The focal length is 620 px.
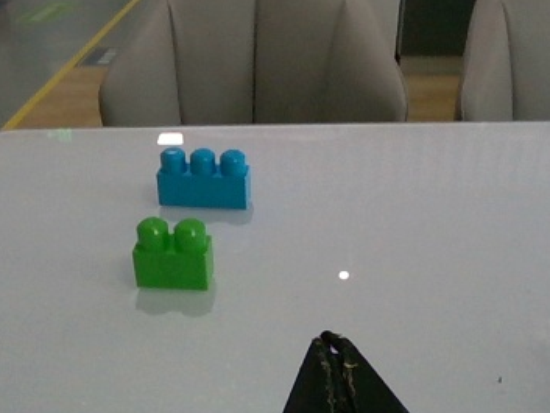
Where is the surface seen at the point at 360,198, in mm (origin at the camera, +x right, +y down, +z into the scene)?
(94, -9, 690)

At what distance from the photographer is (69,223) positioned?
646 mm

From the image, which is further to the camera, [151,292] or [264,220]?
[264,220]

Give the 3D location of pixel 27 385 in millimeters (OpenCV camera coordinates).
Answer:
(-182, 131, 450)

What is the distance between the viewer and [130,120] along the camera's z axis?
3.176 ft

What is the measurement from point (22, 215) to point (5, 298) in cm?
14.5

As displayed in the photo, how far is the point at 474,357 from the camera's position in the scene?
473 mm

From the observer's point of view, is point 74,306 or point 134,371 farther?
point 74,306

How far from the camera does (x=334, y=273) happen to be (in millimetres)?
569

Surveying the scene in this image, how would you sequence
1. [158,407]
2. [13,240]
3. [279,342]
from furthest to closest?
[13,240] → [279,342] → [158,407]

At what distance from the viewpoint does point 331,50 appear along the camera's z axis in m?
1.020

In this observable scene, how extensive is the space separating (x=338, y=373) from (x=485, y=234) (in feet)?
1.887

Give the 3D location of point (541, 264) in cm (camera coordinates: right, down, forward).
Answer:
(24.7, 5.4, 58.3)

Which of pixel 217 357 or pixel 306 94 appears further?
pixel 306 94

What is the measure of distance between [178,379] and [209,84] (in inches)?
27.27

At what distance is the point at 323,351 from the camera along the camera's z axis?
0.308 feet

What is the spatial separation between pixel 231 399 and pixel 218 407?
0.037 feet

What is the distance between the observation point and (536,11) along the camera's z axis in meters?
1.033

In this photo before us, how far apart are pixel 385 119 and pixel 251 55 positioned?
0.262 meters

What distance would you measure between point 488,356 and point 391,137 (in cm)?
41.9

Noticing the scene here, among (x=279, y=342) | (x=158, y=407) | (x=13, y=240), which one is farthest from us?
(x=13, y=240)

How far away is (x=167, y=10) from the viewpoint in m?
1.031

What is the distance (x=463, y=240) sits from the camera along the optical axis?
2.026ft
